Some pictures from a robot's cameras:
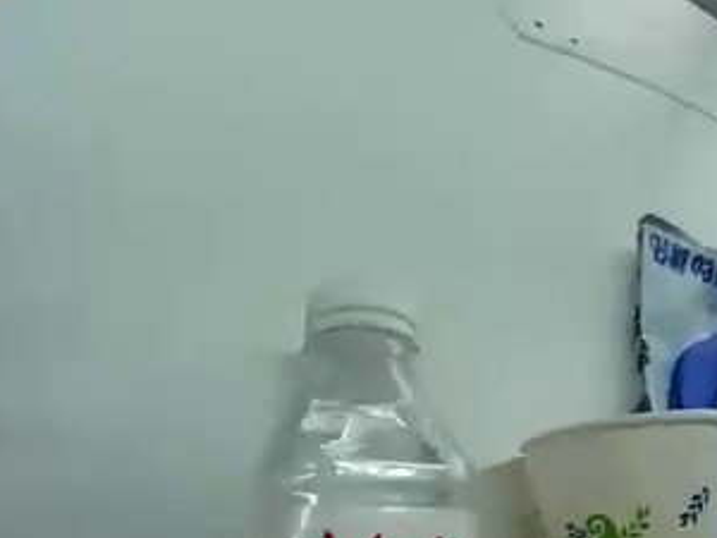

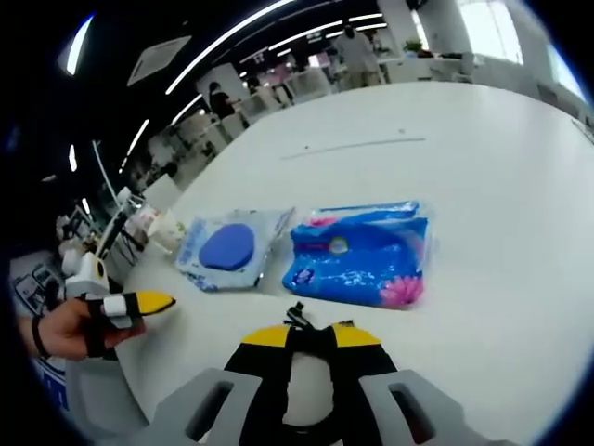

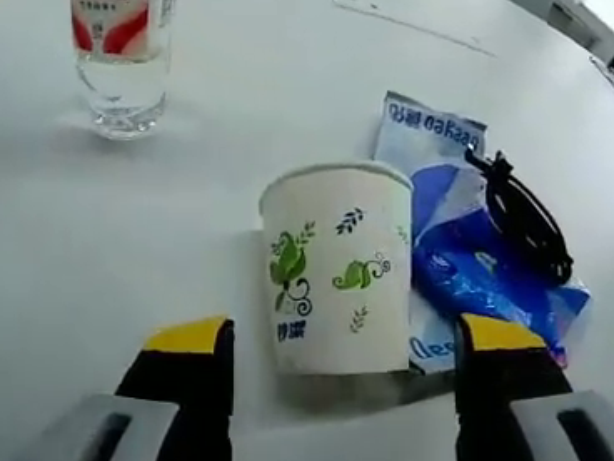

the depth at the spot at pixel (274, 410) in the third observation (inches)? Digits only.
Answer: 5.9
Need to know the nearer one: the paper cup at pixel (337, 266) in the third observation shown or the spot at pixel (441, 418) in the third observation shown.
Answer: paper cup at pixel (337, 266) in the third observation shown
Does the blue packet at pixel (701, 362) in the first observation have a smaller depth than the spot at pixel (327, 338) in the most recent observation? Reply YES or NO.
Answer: NO.
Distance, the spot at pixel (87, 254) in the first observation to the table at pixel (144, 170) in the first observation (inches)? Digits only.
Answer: 1.9
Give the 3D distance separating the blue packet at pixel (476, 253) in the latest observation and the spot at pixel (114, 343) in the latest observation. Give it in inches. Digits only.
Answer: 8.2
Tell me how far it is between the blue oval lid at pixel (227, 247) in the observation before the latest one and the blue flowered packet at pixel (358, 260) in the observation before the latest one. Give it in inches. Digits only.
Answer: 7.0
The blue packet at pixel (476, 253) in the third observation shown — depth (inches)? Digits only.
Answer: 8.0
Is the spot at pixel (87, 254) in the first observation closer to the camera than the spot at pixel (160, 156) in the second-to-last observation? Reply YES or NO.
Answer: YES.
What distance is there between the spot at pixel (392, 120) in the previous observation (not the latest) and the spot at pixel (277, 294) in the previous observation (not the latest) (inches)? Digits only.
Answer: 16.2
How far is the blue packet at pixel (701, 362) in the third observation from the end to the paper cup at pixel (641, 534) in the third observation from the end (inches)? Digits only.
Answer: 5.3
